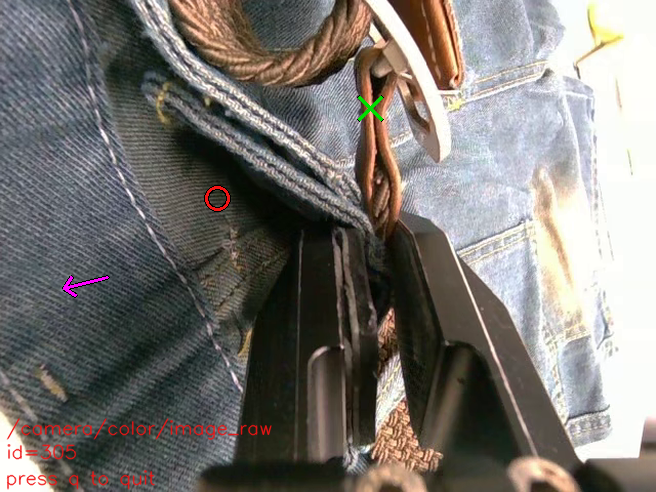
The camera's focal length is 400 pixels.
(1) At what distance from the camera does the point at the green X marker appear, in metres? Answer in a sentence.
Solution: The point at the green X marker is at a depth of 0.077 m.
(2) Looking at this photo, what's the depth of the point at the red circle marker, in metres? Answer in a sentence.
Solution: The depth of the point at the red circle marker is 0.098 m.
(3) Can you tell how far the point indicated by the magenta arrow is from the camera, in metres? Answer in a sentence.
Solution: In this image, the depth of the point indicated by the magenta arrow is roughly 0.075 m.
